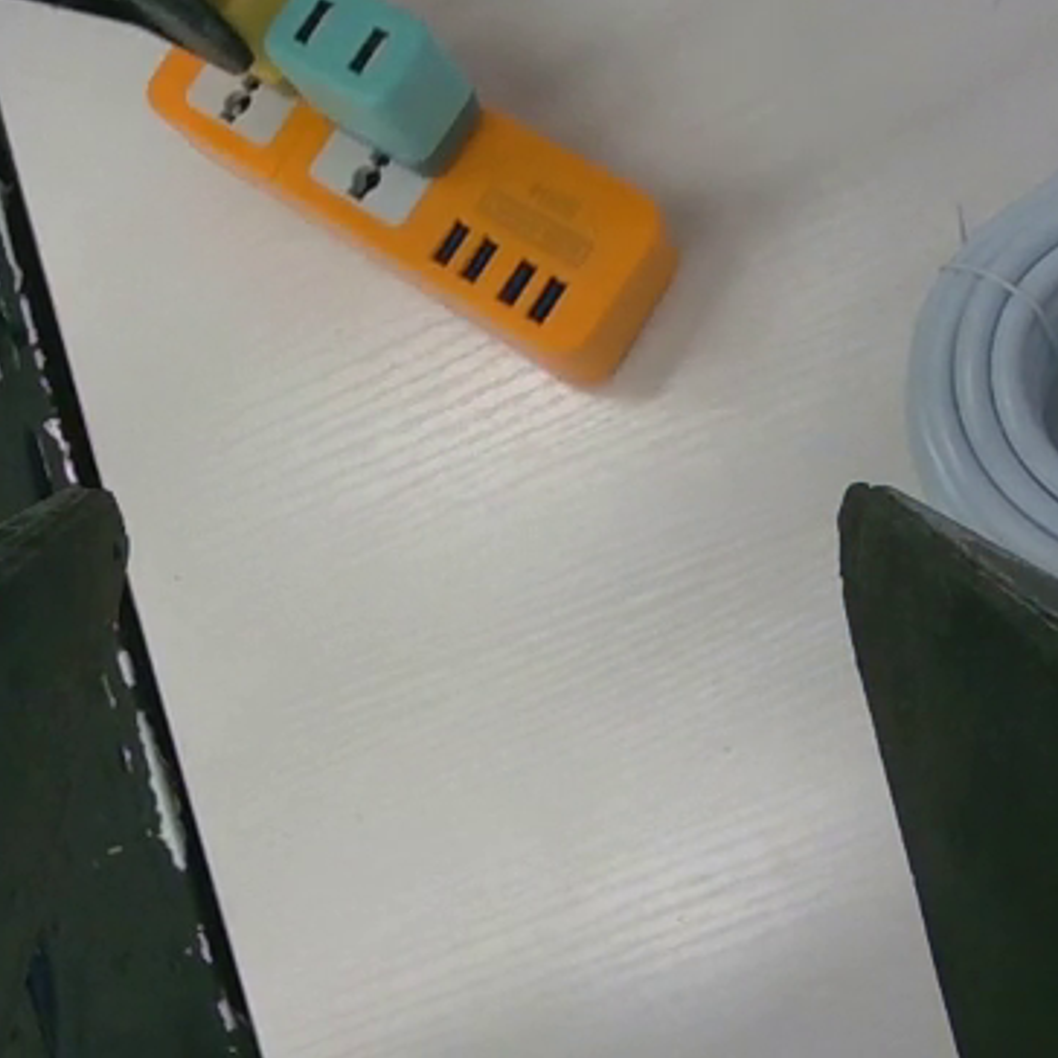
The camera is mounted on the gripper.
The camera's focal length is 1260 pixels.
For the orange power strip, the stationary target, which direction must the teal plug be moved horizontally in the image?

Right

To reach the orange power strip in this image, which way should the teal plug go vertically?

Down

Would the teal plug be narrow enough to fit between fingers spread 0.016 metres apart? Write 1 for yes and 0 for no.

0

